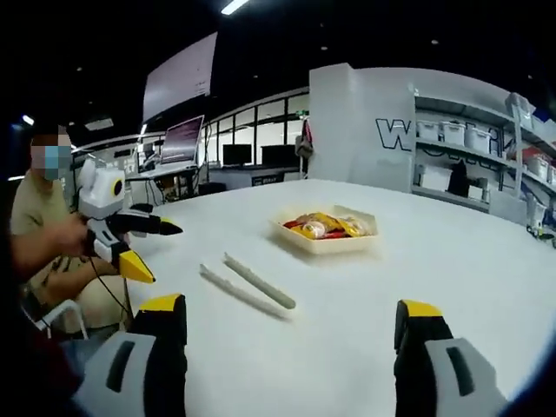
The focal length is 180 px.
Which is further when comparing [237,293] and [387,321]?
[237,293]

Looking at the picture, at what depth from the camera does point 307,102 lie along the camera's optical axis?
3.290 m

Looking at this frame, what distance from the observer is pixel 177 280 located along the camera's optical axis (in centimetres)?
20.4

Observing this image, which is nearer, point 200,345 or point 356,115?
point 200,345

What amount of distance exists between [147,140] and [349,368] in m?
6.666

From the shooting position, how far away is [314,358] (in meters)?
0.117

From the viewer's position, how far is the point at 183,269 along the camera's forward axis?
0.229 meters

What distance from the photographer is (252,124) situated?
14.134 feet

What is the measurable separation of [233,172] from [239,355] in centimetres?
262.6

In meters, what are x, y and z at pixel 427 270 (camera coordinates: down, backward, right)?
(0.083, -0.221, 0.221)

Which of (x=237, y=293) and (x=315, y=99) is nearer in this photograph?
(x=237, y=293)

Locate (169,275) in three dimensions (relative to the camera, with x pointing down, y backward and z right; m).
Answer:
(0.082, -0.210, -0.168)

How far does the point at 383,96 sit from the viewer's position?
6.723 feet

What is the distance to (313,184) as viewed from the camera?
3.419ft

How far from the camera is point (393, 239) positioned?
335mm

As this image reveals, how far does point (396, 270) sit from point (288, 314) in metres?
0.174

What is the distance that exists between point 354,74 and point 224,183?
277.9 cm

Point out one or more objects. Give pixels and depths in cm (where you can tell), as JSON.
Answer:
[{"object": "white table", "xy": [365, 295], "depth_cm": 19.0}, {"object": "shallow cream container", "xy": [328, 241], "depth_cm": 25.9}, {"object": "person", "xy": [43, 221]}]
